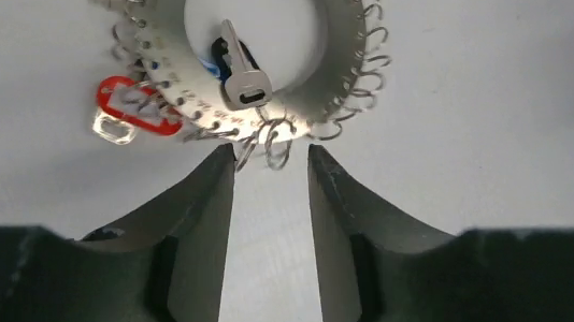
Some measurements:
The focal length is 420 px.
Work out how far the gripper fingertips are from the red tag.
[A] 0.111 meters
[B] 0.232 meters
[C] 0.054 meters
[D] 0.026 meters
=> A
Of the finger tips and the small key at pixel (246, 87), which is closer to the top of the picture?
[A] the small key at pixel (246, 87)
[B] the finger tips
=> A
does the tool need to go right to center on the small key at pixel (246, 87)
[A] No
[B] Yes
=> A
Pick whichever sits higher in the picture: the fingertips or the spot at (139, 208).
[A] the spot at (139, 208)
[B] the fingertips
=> B
